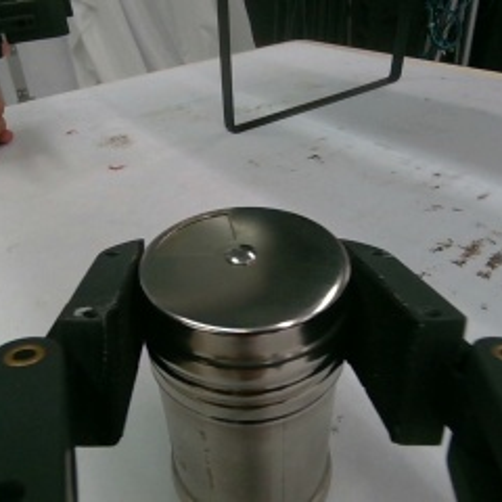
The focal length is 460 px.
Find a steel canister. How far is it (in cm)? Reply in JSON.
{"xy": [243, 346], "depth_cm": 7.2}
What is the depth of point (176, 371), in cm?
7.9
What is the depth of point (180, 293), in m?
0.08
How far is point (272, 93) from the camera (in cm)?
43.4
